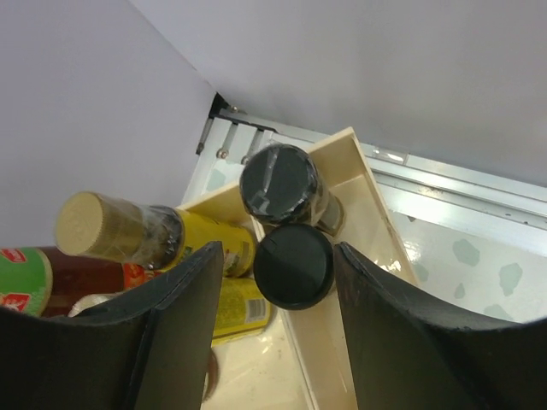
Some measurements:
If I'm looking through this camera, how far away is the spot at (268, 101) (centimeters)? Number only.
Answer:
31
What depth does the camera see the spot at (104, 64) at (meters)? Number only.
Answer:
0.23
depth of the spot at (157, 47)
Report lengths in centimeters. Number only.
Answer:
26
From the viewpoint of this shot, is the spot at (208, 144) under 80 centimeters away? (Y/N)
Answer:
Y
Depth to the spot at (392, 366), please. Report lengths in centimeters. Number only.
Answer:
8
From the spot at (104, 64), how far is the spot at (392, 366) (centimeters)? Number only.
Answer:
25
